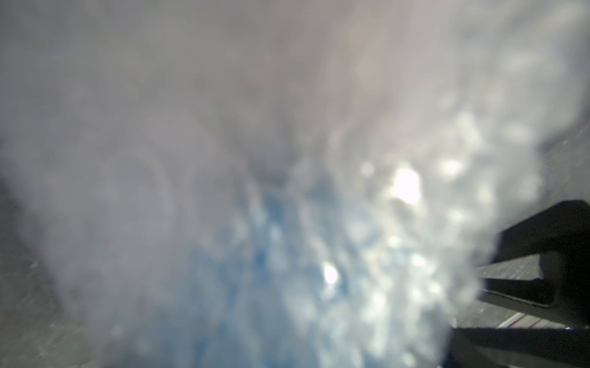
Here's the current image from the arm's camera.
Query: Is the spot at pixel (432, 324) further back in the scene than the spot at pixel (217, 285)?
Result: No
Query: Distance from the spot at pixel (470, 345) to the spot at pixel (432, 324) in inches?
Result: 0.6
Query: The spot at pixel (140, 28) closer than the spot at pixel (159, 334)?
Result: Yes
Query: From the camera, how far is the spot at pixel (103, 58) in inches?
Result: 3.0
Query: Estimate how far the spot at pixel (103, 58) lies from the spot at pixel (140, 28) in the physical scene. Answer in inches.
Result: 0.7
